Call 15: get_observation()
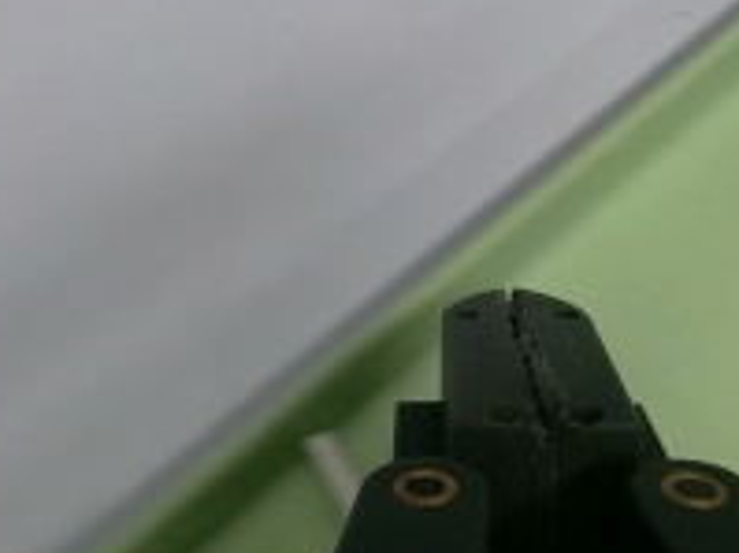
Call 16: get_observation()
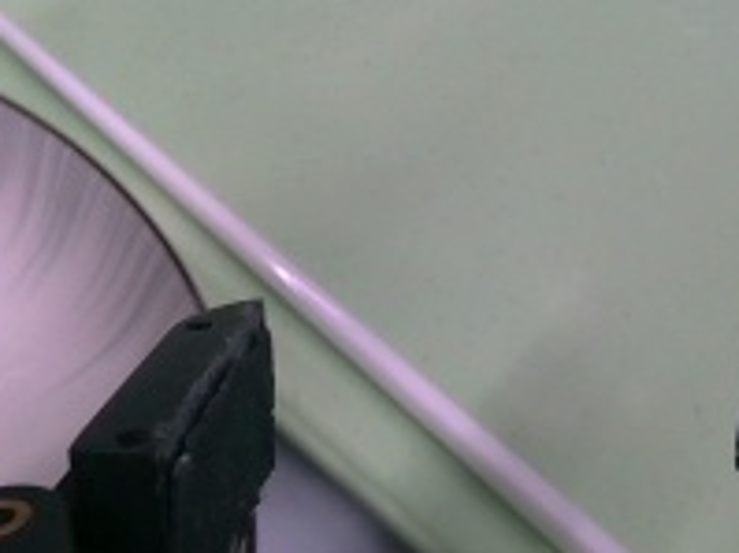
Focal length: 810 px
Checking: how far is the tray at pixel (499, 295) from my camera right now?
0.167 m
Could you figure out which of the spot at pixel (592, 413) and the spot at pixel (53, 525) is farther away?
The spot at pixel (592, 413)
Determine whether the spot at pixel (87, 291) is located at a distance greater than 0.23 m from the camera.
No
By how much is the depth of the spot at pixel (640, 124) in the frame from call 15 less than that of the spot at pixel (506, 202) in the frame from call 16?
0.038 m
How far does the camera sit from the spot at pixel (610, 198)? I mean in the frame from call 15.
0.140 m
